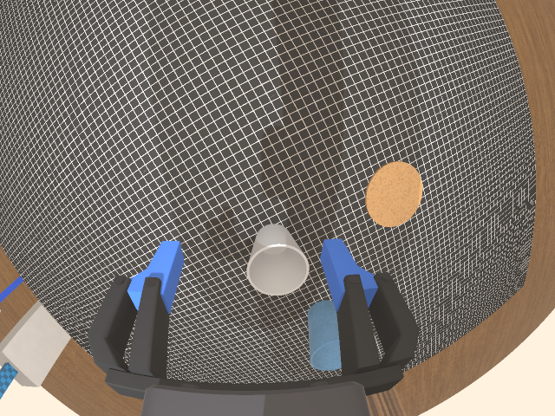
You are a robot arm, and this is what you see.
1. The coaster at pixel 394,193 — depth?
34.8 cm.
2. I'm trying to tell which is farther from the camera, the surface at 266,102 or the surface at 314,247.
The surface at 314,247.
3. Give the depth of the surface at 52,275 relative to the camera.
35.1 cm.
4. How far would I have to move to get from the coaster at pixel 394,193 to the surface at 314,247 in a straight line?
14.4 cm.
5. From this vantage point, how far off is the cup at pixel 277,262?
34.8 cm.
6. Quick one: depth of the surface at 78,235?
32.9 cm.
